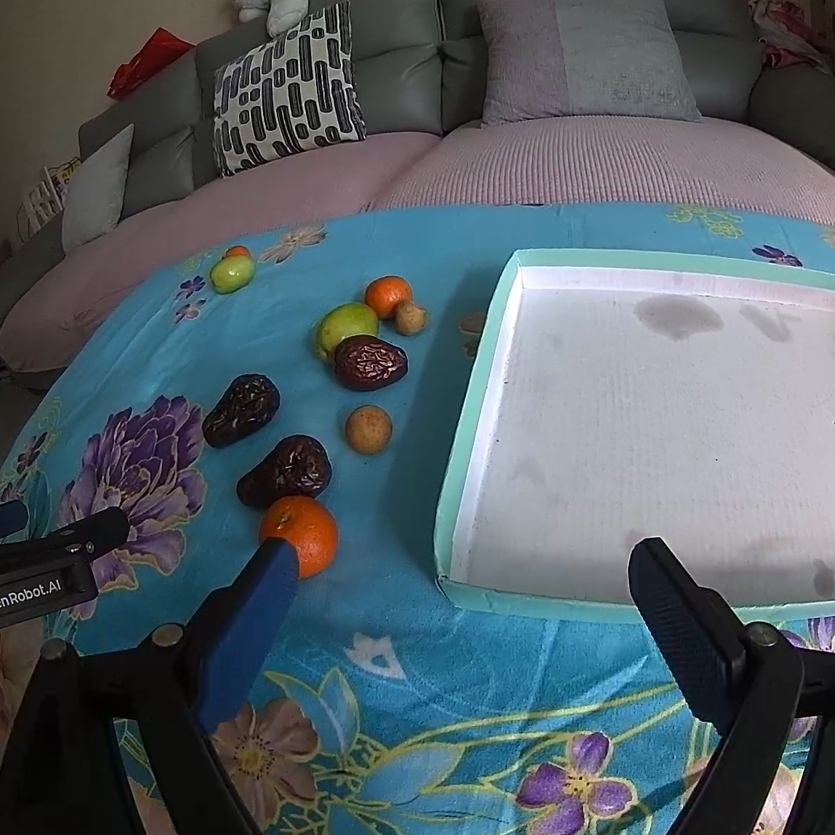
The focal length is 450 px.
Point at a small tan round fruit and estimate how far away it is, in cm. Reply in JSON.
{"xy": [368, 427], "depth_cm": 22.8}
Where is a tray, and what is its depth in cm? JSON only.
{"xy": [759, 417], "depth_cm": 20.2}
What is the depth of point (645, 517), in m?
0.183
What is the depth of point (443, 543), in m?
0.168
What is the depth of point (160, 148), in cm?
99.2
